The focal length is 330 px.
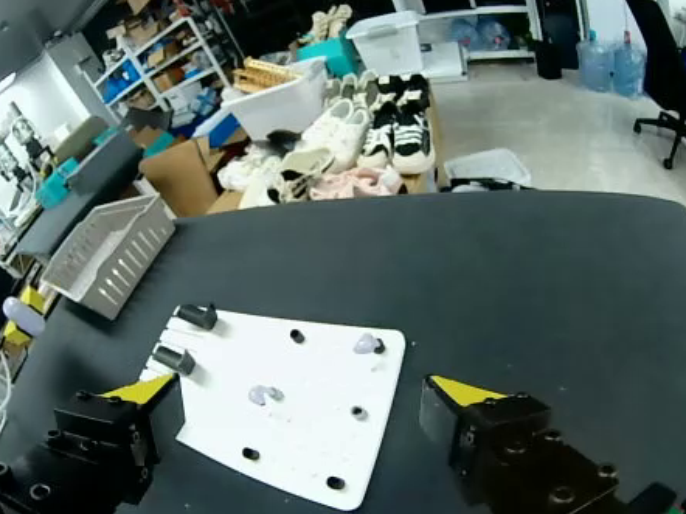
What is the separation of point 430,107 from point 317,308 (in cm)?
96.8

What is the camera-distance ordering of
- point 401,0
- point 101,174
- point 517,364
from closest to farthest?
point 517,364, point 101,174, point 401,0

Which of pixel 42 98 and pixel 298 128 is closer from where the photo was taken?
pixel 298 128

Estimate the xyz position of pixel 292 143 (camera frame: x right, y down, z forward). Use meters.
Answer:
(-0.158, -0.369, 1.009)

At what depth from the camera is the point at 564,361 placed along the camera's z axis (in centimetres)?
21.7

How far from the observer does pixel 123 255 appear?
0.46m

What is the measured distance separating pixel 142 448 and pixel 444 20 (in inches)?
132.03

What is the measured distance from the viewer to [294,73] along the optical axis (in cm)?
115.7

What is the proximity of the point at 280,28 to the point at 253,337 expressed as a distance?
13.121ft

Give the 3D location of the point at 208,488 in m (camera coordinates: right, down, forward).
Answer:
(-0.117, 0.216, 0.229)

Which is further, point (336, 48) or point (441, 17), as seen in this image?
point (441, 17)

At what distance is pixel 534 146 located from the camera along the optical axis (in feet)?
5.12

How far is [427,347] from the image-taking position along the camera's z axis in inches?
10.69

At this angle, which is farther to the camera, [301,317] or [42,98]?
[42,98]

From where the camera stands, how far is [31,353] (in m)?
0.48

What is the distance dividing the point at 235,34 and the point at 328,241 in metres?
3.69

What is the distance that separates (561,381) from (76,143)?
3.94m

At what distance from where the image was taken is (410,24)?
3.428ft

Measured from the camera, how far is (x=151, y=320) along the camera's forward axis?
1.346 feet

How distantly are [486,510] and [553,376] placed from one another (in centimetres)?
11.5

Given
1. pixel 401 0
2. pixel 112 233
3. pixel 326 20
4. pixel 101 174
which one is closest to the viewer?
pixel 112 233

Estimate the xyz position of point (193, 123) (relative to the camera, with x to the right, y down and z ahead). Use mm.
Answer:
(-1575, -1457, 3050)

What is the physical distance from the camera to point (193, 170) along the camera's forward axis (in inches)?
59.16
